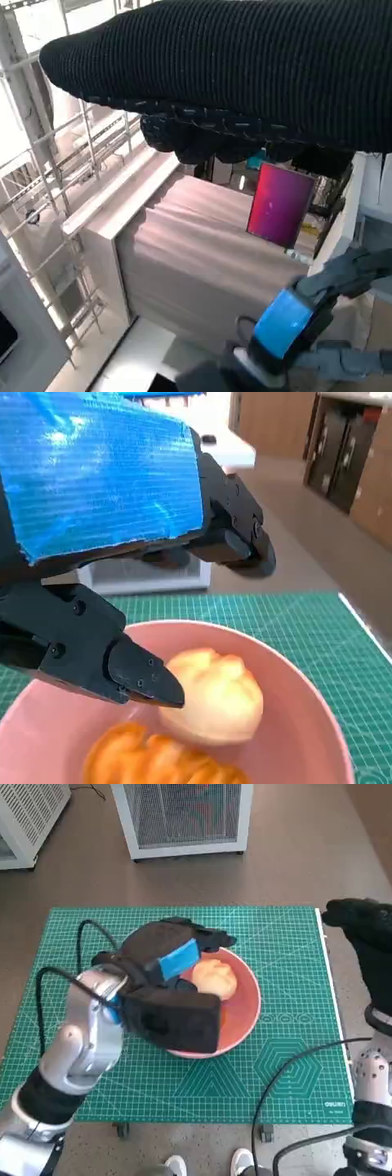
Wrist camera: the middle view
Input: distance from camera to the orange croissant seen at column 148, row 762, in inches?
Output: About 7.8 inches.
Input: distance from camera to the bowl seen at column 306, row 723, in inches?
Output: About 8.2 inches.
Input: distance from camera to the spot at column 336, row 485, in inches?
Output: About 103.8 inches.
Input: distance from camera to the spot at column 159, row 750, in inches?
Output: About 8.0 inches.
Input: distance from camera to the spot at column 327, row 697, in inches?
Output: About 12.4 inches.
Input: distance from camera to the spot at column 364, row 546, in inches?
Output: About 81.1 inches.
